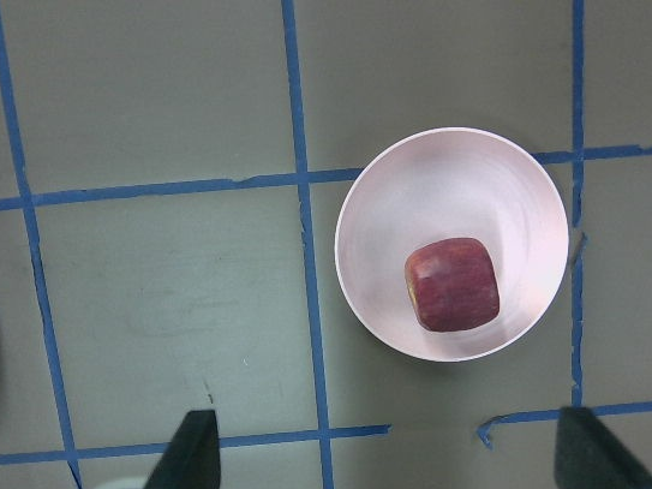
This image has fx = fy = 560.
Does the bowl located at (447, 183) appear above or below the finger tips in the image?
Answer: above
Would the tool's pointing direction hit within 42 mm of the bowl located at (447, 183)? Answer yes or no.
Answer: no
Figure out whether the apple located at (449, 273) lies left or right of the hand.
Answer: right
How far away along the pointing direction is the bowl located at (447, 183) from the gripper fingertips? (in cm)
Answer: about 34.3 cm
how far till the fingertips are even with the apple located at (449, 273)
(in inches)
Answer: about 10.7 in
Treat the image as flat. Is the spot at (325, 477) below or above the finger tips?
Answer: below
